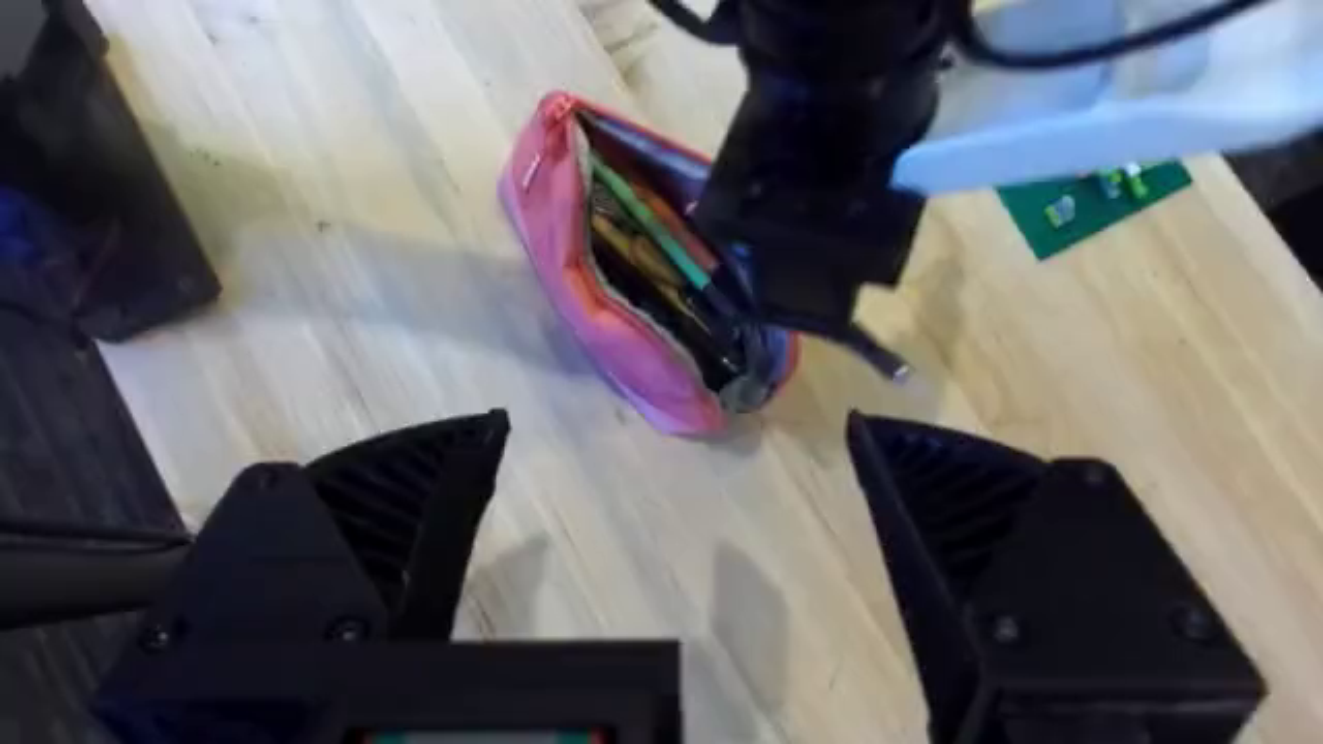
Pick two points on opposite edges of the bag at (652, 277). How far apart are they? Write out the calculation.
True size ~ 20.5 cm
Edge pixels: (559, 93), (727, 425)
Apparent size = sqrt((727 - 559)**2 + (425 - 93)**2) = 372 px
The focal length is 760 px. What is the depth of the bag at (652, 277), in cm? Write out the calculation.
Distance = focal length * true size / apparent size = 760 * 20.5 / 372 = 41.9 cm
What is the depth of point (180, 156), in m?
0.46
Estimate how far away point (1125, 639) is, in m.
0.11
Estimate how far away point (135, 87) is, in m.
0.47
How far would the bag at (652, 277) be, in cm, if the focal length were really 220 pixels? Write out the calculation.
Distance = focal length * true size / apparent size = 220 * 20.5 / 372 = 12.1 cm
